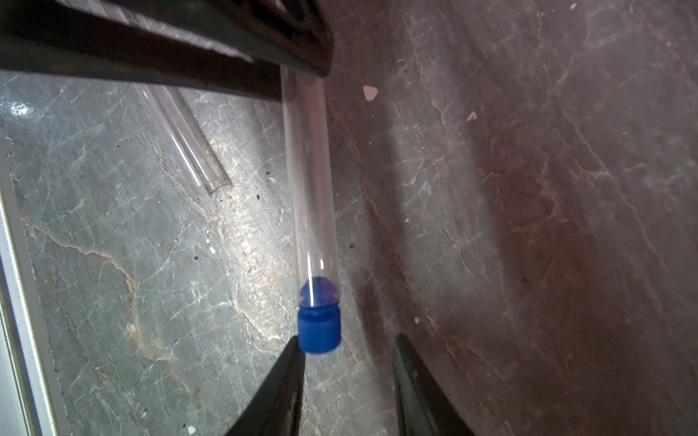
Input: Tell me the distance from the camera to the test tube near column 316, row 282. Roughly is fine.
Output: roughly 8 cm
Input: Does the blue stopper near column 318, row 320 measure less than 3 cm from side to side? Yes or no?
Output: yes
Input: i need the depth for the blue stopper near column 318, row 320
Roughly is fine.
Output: roughly 8 cm
